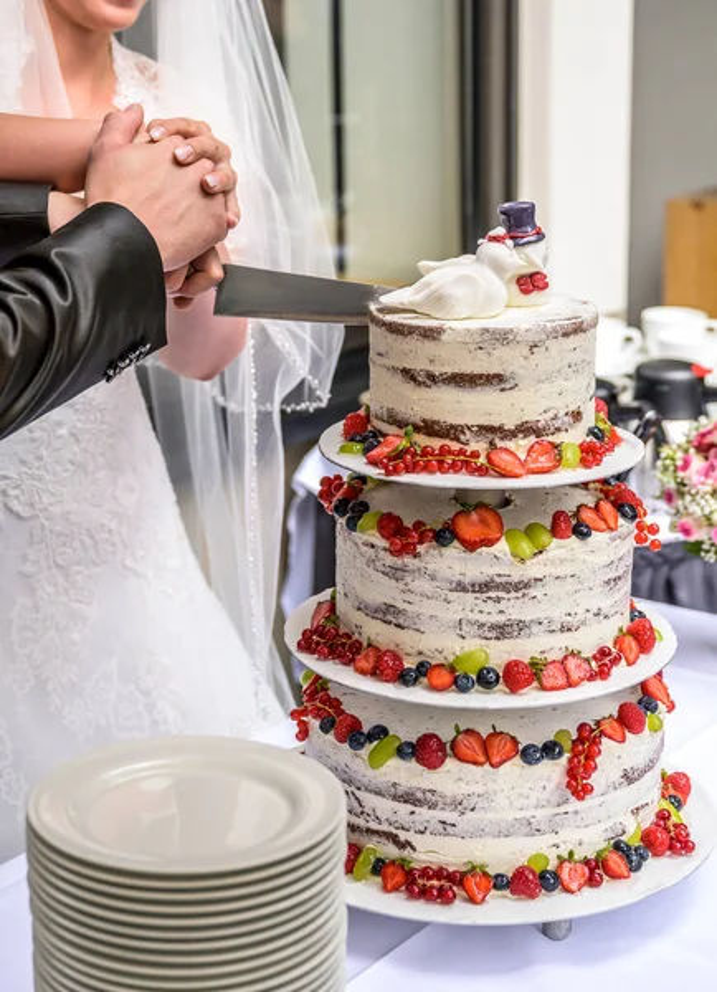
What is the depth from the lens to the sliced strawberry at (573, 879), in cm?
129.8
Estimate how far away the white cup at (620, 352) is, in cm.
356.2
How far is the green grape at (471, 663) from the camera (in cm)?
127.4
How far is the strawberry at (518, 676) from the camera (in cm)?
125.7
